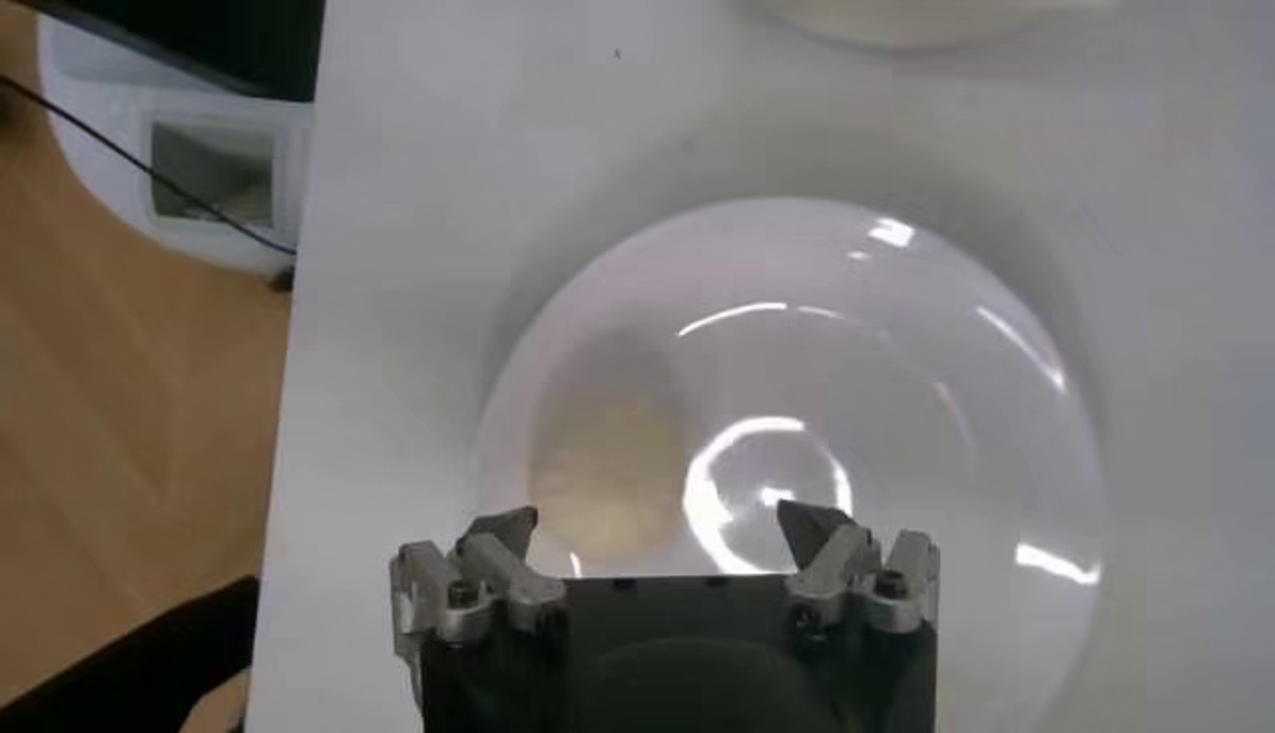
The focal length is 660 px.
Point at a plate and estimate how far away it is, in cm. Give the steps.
Position in the image: (785, 351)
Edge pixels: (536, 322), (1100, 543)
Size in pixels = √((1100 − 536)² + (543 − 322)²) = 606 px
Real size ≈ 30.3 cm
Depth = focal length × real size / size in pixels = 660 × 30.3 / 606 = 33.0 cm
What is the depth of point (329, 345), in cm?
35.6
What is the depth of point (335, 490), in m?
0.36
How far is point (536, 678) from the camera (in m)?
0.13
